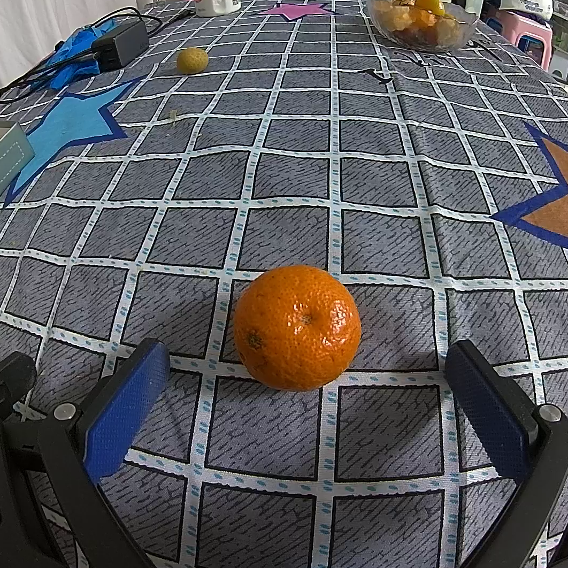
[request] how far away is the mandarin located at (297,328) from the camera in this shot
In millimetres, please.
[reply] 88 millimetres
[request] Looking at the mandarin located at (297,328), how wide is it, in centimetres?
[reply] 3.8 centimetres
